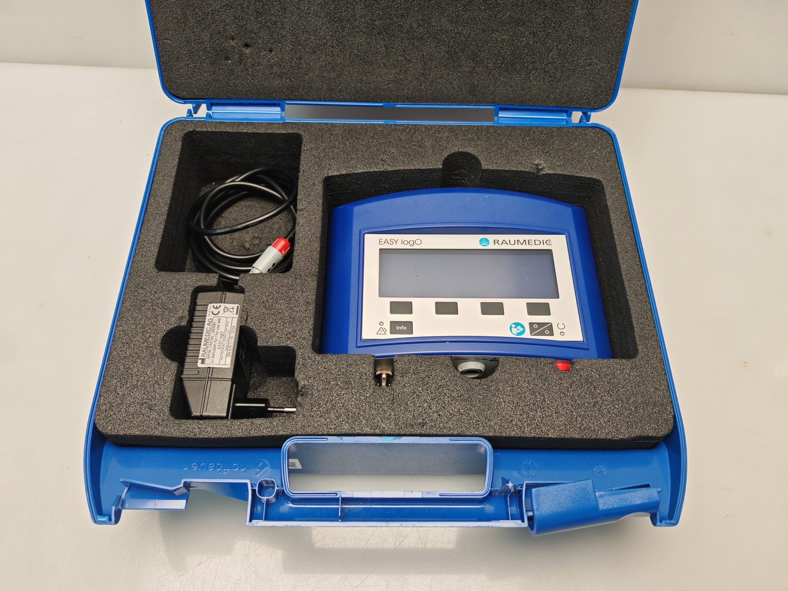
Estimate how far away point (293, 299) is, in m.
0.44
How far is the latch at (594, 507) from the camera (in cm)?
37.3
